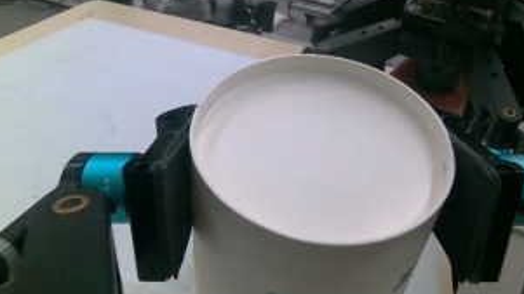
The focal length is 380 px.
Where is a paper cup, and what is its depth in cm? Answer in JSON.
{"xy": [321, 145], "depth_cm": 8.9}
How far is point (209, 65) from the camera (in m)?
0.486
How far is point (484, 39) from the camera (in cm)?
18.0
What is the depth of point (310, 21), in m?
2.301
